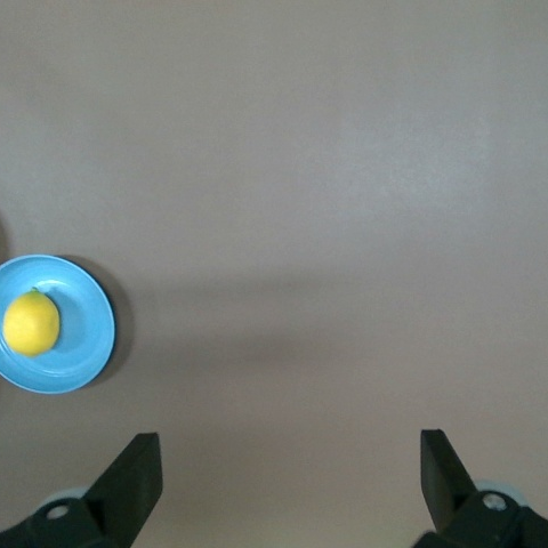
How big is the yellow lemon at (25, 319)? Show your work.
Real span ≈ 7.8 cm
Opposite edges: (10, 304), (53, 347)
Span in pixels = √((53 - 10)² + (347 - 304)²) = 61 px
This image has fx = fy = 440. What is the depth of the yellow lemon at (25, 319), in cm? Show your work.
Distance = focal length × real span / span in pixels = 440 × 7.8 / 61 = 56.3 cm
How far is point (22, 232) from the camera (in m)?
0.620
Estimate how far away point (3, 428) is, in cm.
66.1
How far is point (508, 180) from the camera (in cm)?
58.4
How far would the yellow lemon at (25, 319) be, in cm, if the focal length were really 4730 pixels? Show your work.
Distance = focal length × real span / span in pixels = 4730 × 7.8 / 61 = 604.8 cm
